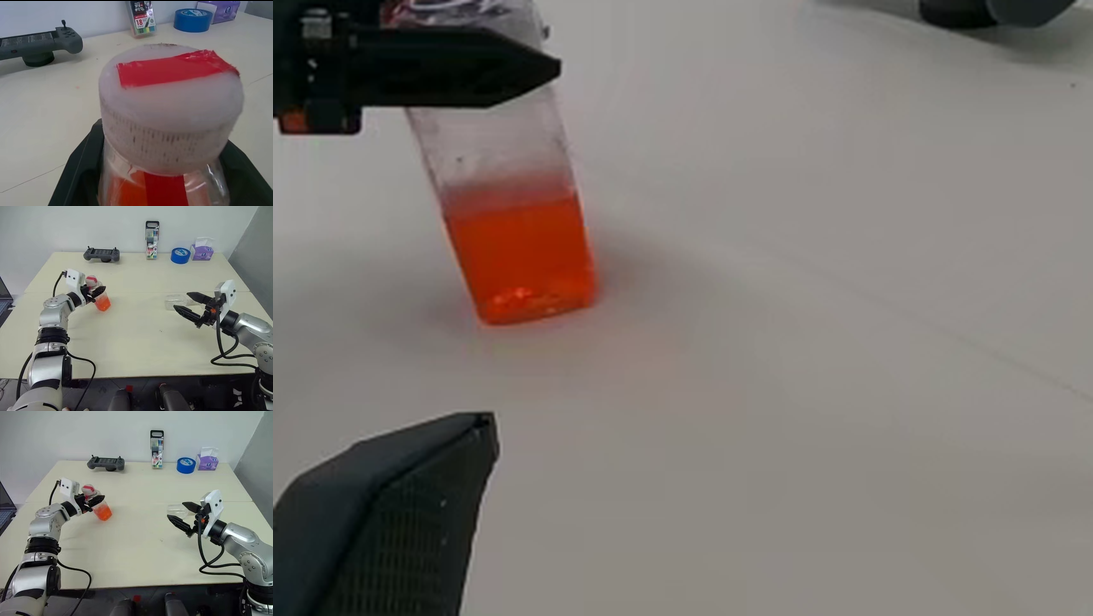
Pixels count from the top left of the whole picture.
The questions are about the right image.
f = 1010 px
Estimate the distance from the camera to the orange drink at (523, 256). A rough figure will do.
411 millimetres
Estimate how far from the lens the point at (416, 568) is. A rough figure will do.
80 millimetres
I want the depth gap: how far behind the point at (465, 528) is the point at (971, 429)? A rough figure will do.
250 millimetres
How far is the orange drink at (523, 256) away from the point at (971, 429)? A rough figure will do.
189 millimetres
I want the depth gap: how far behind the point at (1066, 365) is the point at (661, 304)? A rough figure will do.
61 millimetres
